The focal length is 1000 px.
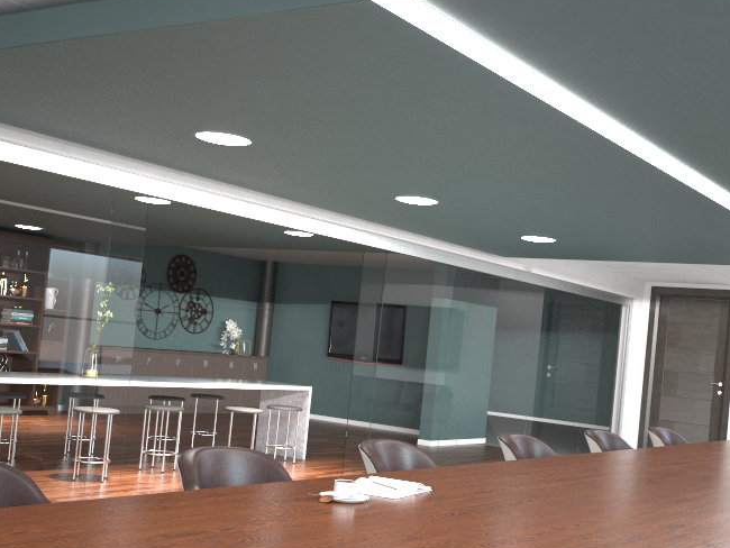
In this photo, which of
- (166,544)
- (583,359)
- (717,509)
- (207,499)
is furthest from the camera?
(583,359)

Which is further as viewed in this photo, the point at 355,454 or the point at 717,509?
the point at 355,454

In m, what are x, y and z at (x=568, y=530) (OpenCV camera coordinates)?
(0.56, 0.71, 2.69)

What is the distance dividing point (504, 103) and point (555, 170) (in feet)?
3.76

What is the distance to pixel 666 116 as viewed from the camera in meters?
3.34

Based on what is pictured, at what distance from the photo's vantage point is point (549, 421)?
990 cm

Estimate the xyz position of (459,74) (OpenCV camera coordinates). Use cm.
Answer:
(30, -62, 313)

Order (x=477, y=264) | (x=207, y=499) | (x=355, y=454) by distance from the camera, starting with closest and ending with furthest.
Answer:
(x=207, y=499) < (x=355, y=454) < (x=477, y=264)

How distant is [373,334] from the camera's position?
747 cm

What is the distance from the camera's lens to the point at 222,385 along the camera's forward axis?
28.2 feet

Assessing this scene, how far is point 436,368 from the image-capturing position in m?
8.17

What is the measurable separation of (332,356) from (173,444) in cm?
454

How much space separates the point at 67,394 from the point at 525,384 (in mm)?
5150

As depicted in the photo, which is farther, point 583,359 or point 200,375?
point 200,375

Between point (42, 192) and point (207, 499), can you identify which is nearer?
point (207, 499)

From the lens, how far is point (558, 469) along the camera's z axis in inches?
164

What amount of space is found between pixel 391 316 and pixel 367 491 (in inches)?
181

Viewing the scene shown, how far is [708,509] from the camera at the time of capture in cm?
334

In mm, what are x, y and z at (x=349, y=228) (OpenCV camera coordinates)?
(-104, -322, 7152)

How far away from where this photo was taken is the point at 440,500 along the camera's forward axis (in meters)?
3.05

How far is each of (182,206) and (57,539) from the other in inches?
216

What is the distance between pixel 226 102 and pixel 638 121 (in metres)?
1.55

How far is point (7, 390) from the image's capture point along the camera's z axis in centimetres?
505
